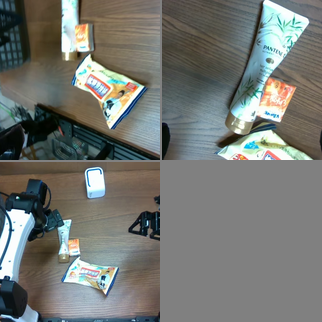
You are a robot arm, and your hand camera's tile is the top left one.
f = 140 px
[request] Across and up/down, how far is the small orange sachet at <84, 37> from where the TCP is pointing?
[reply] Left by 25mm, up by 10mm
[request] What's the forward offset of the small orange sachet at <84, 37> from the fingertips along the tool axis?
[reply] 345mm
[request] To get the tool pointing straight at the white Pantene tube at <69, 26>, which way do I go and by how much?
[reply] Left by 69mm, up by 36mm
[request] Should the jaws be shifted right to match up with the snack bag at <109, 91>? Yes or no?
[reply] Yes
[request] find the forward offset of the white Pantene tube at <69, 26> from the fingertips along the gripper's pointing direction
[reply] 371mm
